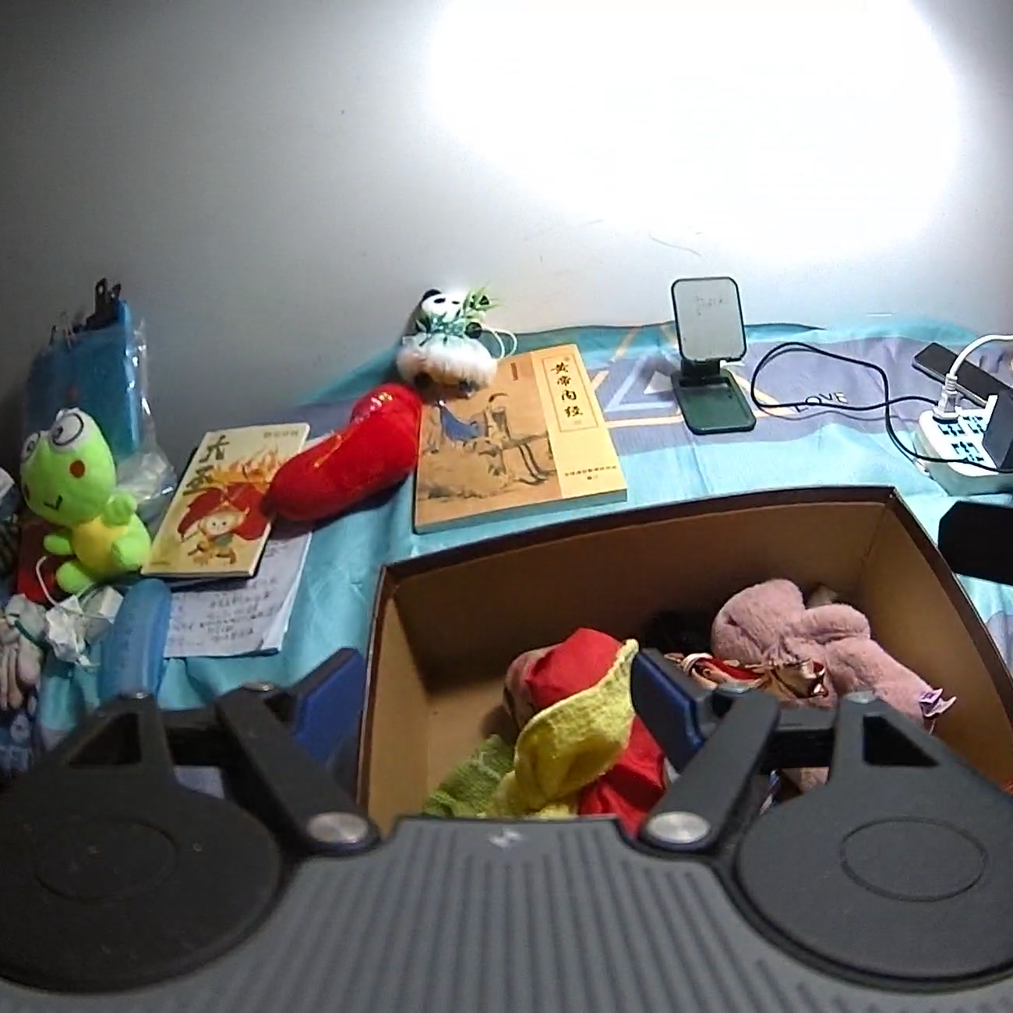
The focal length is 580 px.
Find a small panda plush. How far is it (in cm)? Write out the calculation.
Pixel: (446, 353)
Endpoints: (401, 341), (481, 341)
Apparent size = 481 - 401 = 80 px
Real size ~ 8.4 cm
Depth = focal length * real size / apparent size = 580 * 8.4 / 80 = 60.9 cm
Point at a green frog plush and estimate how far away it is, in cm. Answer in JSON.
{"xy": [65, 462], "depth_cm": 43.8}
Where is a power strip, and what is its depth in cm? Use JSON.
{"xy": [940, 437], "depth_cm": 42.9}
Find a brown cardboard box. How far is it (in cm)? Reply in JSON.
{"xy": [455, 613], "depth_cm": 34.5}
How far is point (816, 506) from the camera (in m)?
0.32
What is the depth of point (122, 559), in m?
0.48
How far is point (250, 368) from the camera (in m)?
0.64
